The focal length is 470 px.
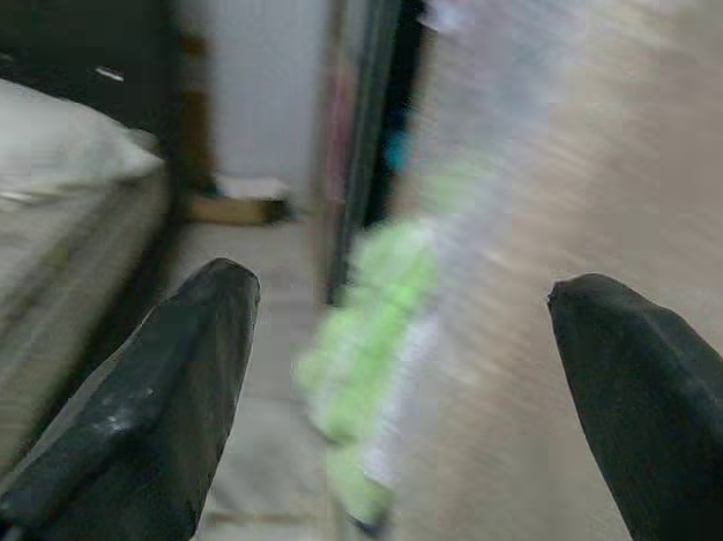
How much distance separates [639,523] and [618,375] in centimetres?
2.2

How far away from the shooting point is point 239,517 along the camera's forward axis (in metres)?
0.841

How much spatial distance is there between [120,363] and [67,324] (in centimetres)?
89.5

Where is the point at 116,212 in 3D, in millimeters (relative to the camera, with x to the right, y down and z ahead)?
(-504, -119, 967)

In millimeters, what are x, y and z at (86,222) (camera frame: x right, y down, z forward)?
(-511, -90, 874)

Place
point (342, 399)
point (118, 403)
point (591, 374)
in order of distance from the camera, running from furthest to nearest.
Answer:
point (342, 399)
point (591, 374)
point (118, 403)

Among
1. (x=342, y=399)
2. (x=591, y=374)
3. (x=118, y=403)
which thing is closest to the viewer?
(x=118, y=403)

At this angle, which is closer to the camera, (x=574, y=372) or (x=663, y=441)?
(x=663, y=441)

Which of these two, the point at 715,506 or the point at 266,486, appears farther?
the point at 266,486

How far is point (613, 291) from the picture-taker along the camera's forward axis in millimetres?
86

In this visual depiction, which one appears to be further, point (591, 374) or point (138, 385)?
point (591, 374)

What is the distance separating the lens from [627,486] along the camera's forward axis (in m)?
0.075

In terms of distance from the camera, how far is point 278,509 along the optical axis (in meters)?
0.863

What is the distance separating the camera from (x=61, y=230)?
0.833 m

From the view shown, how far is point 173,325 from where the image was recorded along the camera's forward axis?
6.8 cm

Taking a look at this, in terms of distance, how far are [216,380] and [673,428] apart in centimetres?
6.7

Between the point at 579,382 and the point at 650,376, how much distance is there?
0.99 inches

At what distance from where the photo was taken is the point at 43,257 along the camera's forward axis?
78.5cm

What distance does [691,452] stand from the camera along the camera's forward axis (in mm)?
61

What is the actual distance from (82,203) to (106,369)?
987 millimetres

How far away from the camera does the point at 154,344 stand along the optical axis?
64 millimetres

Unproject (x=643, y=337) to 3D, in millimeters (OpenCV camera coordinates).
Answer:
(43, 10, 71)

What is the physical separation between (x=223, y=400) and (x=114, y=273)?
1005mm
